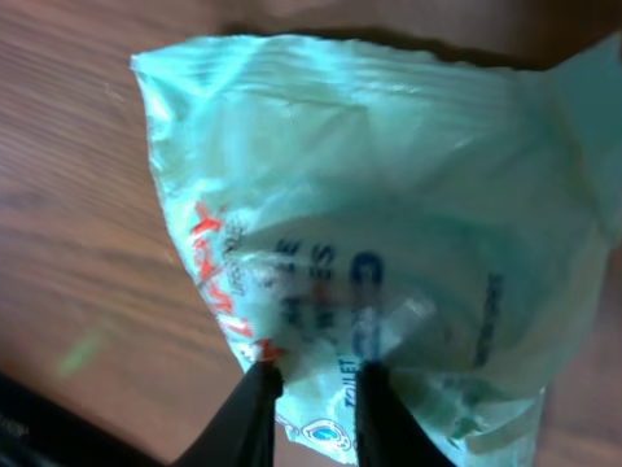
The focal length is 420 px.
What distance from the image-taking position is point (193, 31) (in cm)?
8.4

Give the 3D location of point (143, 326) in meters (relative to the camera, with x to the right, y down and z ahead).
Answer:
(-0.066, 0.037, 0.168)

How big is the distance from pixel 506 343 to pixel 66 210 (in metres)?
0.137

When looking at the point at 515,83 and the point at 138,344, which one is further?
the point at 138,344

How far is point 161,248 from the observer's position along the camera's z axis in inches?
5.20

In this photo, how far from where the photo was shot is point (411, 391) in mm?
89

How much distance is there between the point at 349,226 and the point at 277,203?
16mm

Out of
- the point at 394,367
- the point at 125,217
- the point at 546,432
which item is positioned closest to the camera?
the point at 394,367

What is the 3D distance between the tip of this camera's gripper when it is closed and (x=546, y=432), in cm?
6.3

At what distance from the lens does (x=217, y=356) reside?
0.516 ft

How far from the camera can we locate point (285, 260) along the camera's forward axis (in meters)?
0.084

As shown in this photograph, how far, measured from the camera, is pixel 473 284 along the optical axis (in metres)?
0.076

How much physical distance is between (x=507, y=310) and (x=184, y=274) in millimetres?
96

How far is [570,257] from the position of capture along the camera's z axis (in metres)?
0.071

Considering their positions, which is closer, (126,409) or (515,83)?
(515,83)

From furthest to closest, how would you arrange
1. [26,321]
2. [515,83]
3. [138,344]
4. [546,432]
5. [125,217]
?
[26,321]
[138,344]
[125,217]
[546,432]
[515,83]

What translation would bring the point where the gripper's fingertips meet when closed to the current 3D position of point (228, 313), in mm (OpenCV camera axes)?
(-22, -16, 3)

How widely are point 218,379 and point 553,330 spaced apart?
0.421ft

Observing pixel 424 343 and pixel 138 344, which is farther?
pixel 138 344

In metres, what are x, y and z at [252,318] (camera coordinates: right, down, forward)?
(-0.013, 0.019, 0.094)

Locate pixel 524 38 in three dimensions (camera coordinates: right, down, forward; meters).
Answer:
(0.032, -0.029, 0.061)

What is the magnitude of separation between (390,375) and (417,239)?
31mm

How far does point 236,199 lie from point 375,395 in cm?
4.7

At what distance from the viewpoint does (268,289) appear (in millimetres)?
88

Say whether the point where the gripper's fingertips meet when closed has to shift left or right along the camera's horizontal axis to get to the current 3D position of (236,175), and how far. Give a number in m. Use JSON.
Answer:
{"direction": "left", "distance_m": 0.019}

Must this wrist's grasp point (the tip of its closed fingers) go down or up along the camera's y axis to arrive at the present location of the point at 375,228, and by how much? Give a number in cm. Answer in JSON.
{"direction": "up", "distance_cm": 3.5}

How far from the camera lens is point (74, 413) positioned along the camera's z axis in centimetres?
28.4
